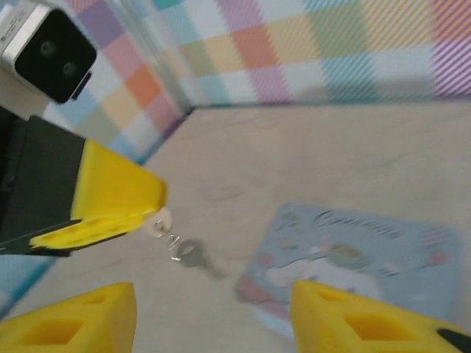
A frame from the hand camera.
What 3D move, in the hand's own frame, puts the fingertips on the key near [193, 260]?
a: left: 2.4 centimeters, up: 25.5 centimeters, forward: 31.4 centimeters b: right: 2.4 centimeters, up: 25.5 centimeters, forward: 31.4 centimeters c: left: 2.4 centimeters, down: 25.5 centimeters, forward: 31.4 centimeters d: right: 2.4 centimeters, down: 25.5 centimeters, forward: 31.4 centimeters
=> c
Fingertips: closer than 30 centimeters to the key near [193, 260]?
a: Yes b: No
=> b
